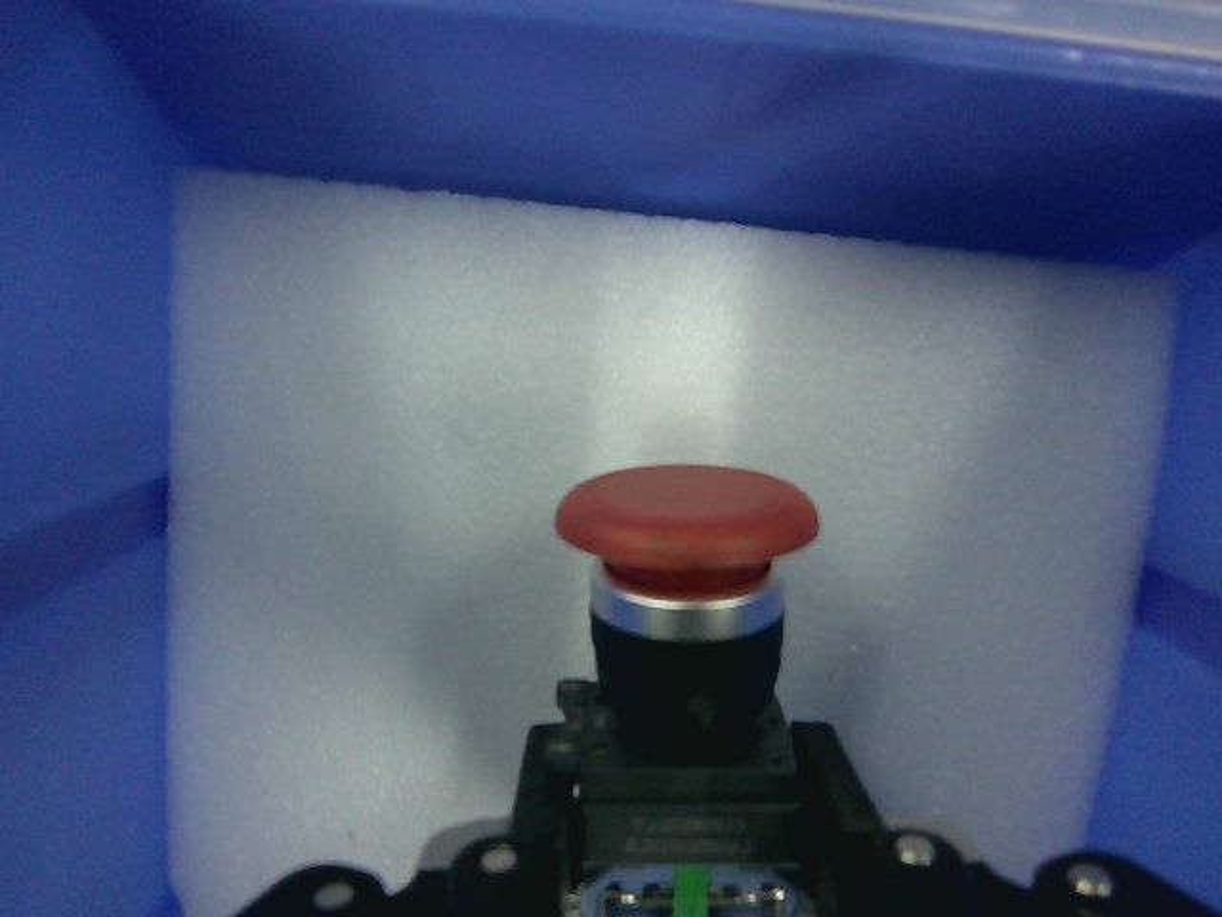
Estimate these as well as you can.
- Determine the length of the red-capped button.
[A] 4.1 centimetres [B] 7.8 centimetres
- [A] 4.1 centimetres
